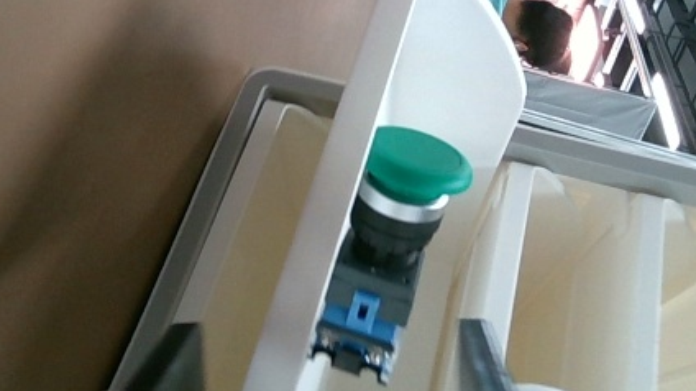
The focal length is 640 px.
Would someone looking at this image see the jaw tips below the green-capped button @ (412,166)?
Yes.
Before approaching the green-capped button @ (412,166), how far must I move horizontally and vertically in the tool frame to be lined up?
Go 23 millimetres to the right and 41 millimetres up.
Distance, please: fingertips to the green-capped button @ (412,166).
Around 62 millimetres, I'd say.
